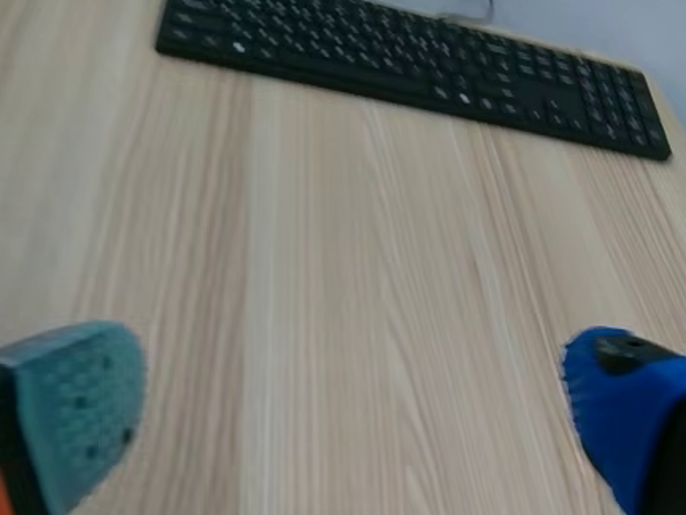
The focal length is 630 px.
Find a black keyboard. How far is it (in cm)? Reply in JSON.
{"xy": [232, 16], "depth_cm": 44.7}
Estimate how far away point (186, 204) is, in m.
0.351
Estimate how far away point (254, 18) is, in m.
0.454
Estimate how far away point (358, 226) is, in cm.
37.9
